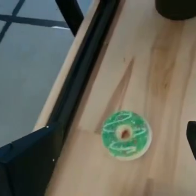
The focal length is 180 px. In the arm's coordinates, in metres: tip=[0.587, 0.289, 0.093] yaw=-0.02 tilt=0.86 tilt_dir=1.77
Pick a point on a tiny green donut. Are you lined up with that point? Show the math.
Tiny green donut: pixel (126, 135)
Spot straight below the gripper: (136, 148)
Error right in the picture ≈ -0.008 m
Error up in the picture ≈ 0.012 m
Picture right, in the arm's axes = (cos(yaw), sin(yaw)) = (cos(-0.02), sin(-0.02)) = (1.000, -0.020)
Picture up, in the arm's axes = (-sin(yaw), cos(yaw)) = (0.020, 1.000)
Move = error right × picture right + error up × picture up = -0.008 × (1.000, -0.020) + 0.012 × (0.020, 1.000) = (-0.008, 0.012) m
New position = tip + move = (0.587, 0.289) + (-0.008, 0.012) = (0.579, 0.301) m
Distance to move = √((-0.008)² + 0.012²) = 0.014 m
Lined up (within 0.02 m)? 0.014 < 0.02, so yes
